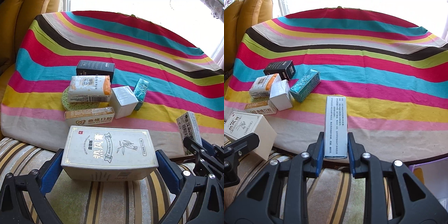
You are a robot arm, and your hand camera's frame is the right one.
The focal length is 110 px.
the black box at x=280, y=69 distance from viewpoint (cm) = 22
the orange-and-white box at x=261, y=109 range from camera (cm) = 18
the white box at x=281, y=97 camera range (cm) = 17
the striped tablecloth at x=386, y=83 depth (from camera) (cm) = 23
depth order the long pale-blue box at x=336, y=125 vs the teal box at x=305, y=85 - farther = teal box
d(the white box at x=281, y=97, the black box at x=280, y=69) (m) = 0.10
